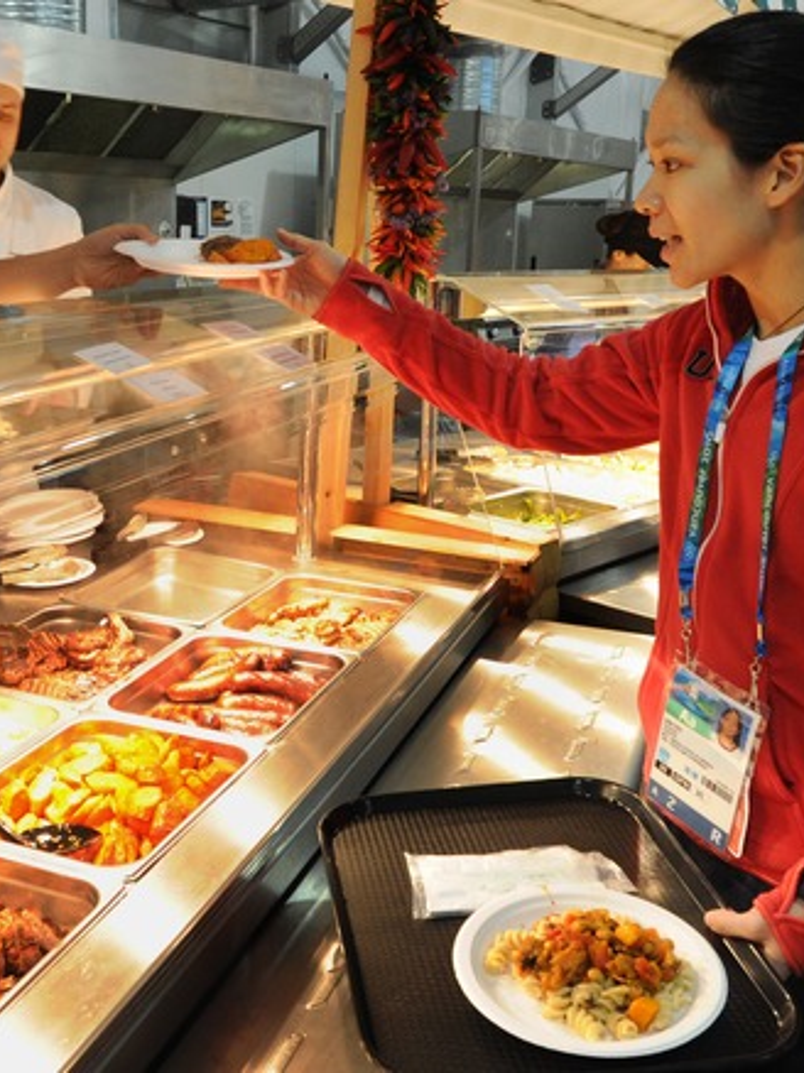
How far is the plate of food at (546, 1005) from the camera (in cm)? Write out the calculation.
Opposite edges: (453, 974), (727, 974)
Physical size: about 31.5 cm
Apparent size = 727 - 453 = 274 px
Focal length: about 1200 px
Depth = focal length * physical size / apparent size = 1200 * 31.5 / 274 = 138.0 cm
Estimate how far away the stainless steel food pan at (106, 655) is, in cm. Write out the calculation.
Opposite edges: (25, 621), (163, 650)
Physical size: about 31.4 cm
Apparent size = sqrt((163 - 25)^2 + (650 - 621)^2) = 141 px
Depth = focal length * physical size / apparent size = 1200 * 31.4 / 141 = 267.2 cm
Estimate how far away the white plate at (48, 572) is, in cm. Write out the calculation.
Opposite edges: (1, 581), (96, 566)
Physical size: about 22.7 cm
Apparent size = sqrt((96 - 1)^2 + (581 - 566)^2) = 96 px
Depth = focal length * physical size / apparent size = 1200 * 22.7 / 96 = 283.8 cm
